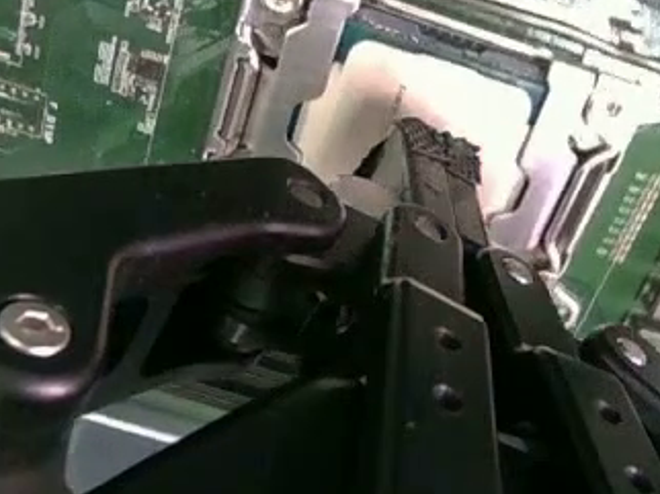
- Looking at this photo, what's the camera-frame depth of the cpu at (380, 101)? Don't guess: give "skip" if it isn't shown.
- roughly 16.2 cm
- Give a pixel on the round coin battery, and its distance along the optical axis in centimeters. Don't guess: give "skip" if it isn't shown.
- skip
